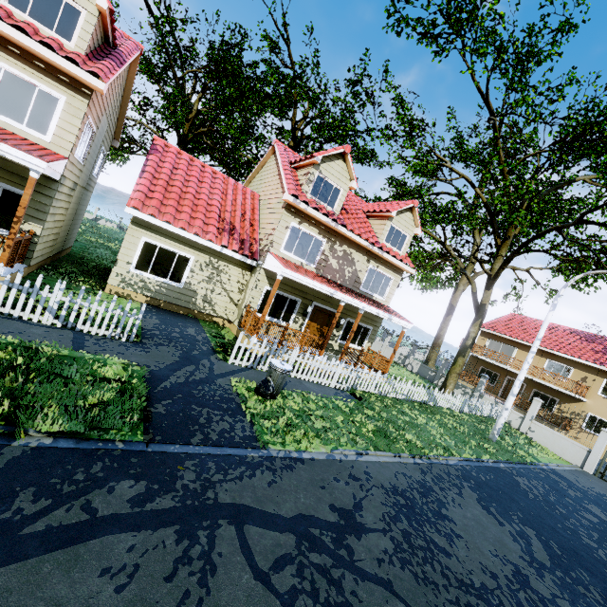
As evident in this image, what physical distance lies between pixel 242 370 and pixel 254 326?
268cm

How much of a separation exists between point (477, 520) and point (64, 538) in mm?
7663

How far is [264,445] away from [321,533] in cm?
206

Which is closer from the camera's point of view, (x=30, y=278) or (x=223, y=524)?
(x=223, y=524)

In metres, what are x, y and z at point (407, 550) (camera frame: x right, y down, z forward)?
(1.68, 3.99, 4.90)

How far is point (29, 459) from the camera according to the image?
3779 mm

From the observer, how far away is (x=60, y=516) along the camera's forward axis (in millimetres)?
3260

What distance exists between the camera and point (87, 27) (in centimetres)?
872

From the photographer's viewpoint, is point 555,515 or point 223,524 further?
point 555,515

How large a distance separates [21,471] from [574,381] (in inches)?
1254

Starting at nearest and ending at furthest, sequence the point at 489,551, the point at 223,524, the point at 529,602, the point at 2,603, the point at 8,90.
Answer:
the point at 2,603, the point at 223,524, the point at 529,602, the point at 489,551, the point at 8,90

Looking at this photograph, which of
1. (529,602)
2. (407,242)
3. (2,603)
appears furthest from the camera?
(407,242)

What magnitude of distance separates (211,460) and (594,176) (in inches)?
1042

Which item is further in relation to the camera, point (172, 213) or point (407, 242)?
point (407, 242)

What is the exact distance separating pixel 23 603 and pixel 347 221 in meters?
14.2

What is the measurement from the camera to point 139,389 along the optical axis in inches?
243

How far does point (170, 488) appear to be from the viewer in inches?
165

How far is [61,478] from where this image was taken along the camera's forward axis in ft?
12.1

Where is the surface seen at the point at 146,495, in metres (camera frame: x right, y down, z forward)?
(-2.04, 2.49, 3.94)

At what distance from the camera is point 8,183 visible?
8.73m

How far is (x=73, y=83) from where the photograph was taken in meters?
8.87

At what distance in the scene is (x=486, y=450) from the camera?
11.9 meters

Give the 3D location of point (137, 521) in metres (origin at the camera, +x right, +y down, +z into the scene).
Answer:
(-1.95, 2.55, 3.55)
